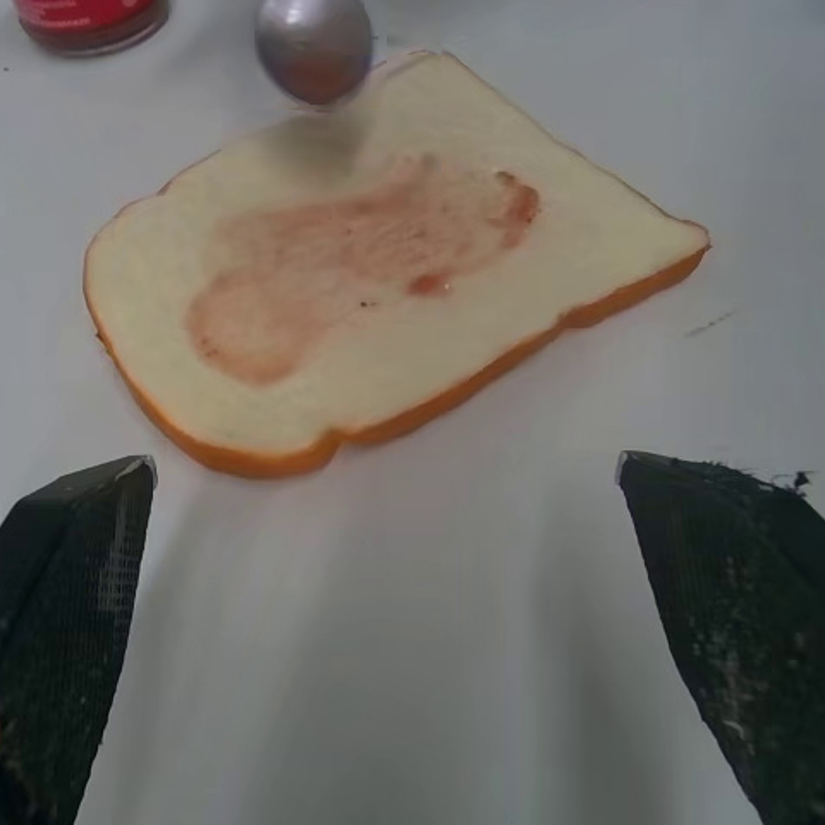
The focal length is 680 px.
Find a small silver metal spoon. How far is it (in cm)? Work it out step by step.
Position in the image: (315, 43)
Endpoints: (258, 54), (372, 54)
Apparent span = 372 - 258 = 114 px
Real span: about 2.9 cm
Distance from the camera = focal length * real span / apparent span = 680 * 2.9 / 114 = 17.3 cm
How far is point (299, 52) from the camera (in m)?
0.160
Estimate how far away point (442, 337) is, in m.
0.159
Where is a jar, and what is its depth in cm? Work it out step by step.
Position in the image: (69, 26)
Endpoints: (23, 27), (158, 27)
Apparent span = 158 - 23 = 135 px
Real span: about 5.1 cm
Distance from the camera = focal length * real span / apparent span = 680 * 5.1 / 135 = 25.7 cm
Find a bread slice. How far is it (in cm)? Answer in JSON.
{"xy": [337, 275], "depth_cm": 17.3}
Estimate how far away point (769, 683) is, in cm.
6.8
